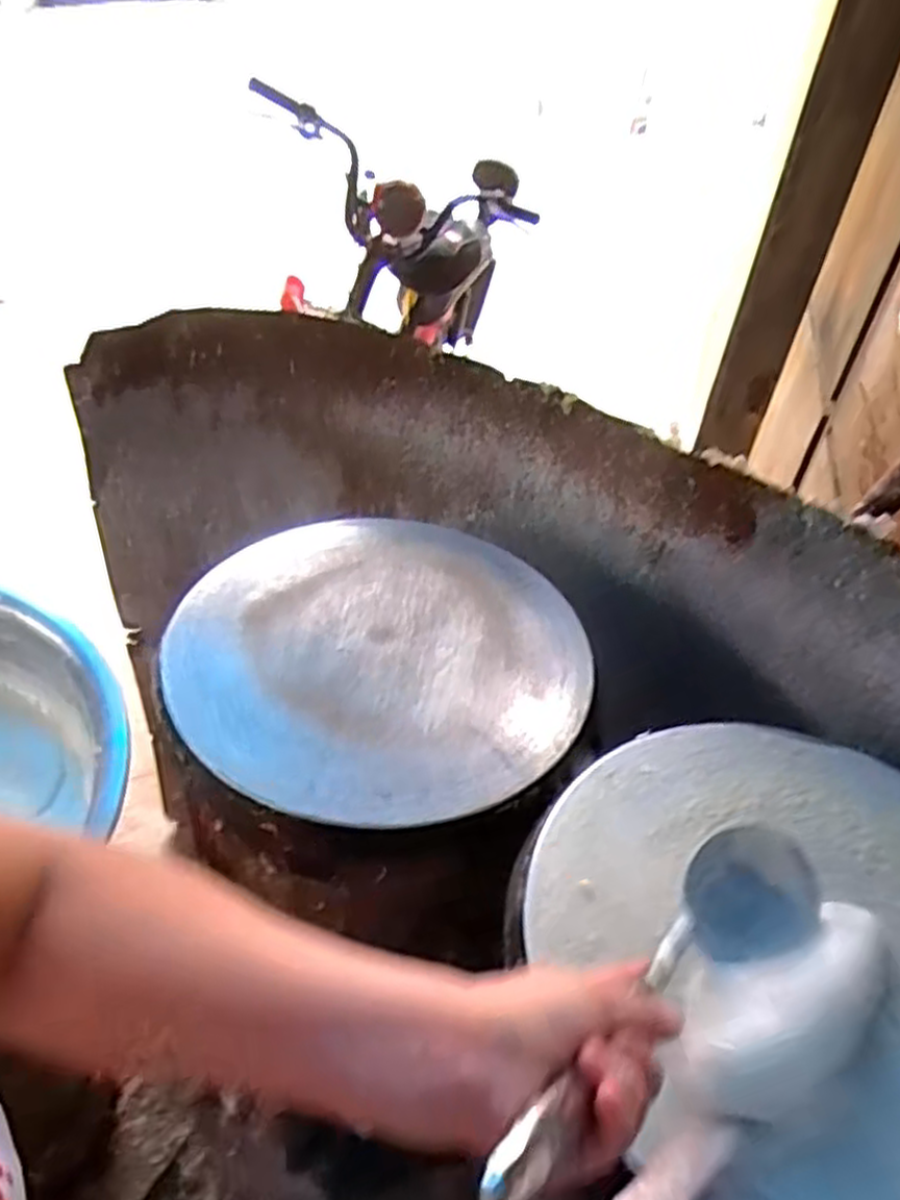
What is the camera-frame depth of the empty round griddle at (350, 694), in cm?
72.6
